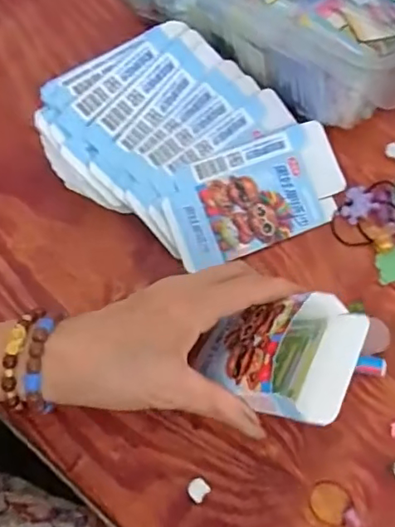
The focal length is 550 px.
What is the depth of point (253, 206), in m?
0.435
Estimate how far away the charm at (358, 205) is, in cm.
44.6
